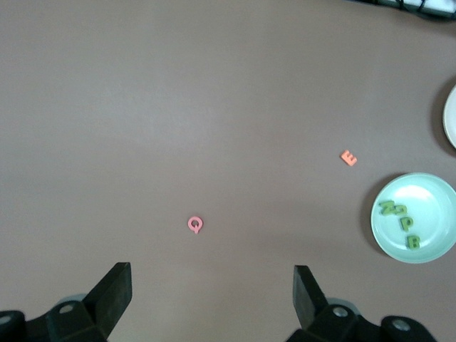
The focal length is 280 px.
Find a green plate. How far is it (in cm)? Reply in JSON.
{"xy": [414, 209], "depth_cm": 61.7}
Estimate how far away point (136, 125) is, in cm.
63.1
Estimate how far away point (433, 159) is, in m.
0.614
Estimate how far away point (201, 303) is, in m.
0.655
